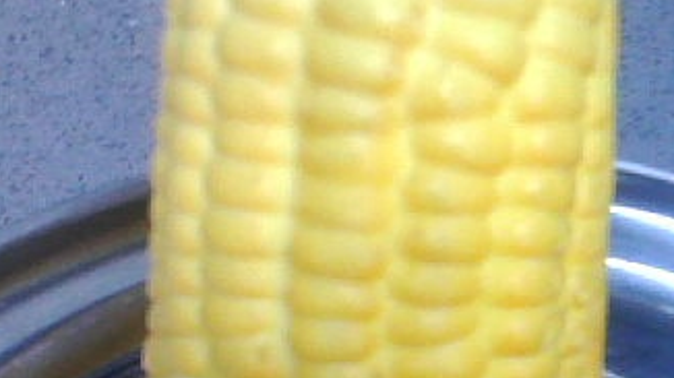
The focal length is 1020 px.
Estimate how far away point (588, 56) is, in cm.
8.7
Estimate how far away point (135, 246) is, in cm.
14.6
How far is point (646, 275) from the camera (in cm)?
16.8
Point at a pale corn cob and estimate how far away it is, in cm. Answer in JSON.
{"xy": [385, 155], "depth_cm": 8.3}
